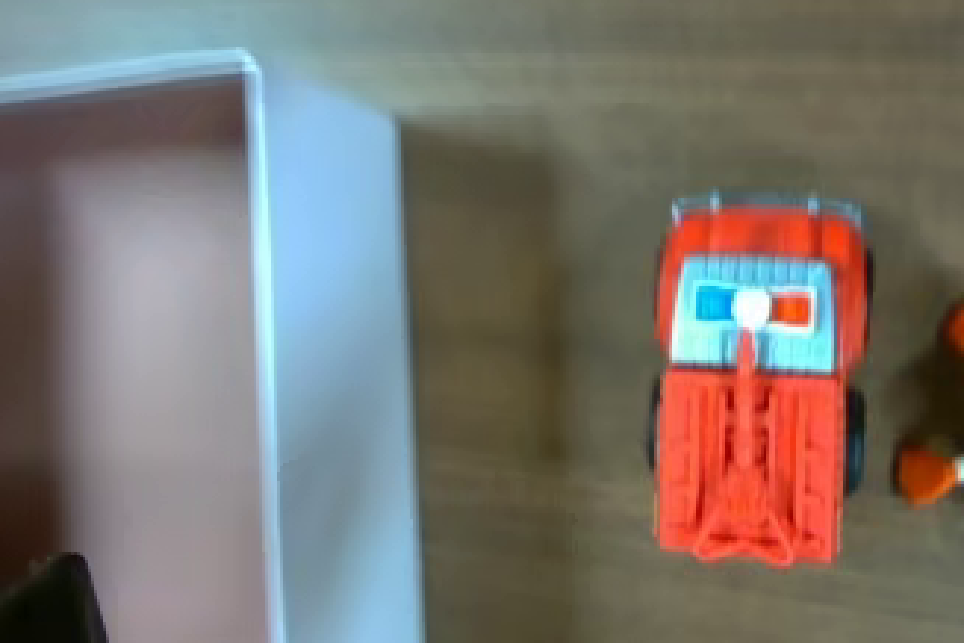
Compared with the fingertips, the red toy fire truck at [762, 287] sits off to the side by four centimetres to the right.
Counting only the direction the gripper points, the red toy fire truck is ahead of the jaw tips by fourteen centimetres.
